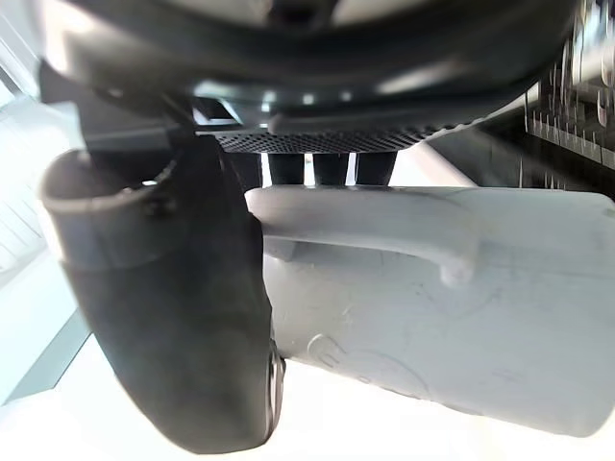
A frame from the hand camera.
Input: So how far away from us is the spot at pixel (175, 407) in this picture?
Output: 0.064 m.
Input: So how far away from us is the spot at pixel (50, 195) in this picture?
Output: 0.046 m.
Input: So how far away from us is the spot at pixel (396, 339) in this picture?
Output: 0.082 m.
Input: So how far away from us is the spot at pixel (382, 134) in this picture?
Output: 0.067 m.
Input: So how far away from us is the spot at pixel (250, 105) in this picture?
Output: 0.053 m.
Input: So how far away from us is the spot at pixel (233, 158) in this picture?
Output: 0.100 m.
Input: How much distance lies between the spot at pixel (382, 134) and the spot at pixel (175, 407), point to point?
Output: 0.077 m.
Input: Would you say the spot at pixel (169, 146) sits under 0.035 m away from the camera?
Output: No.
